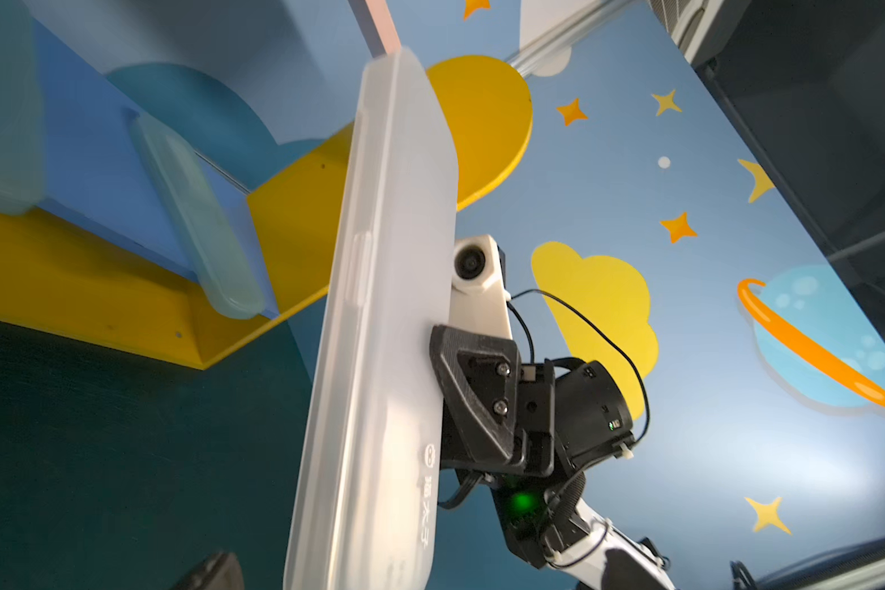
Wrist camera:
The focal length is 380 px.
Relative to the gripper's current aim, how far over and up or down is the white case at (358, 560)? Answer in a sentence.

For the TCP to aim directly at the white case, the required in-plane correction is 0.019 m left and 0.021 m down.

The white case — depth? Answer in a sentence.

Along the camera's viewing axis, the white case is 0.118 m out.

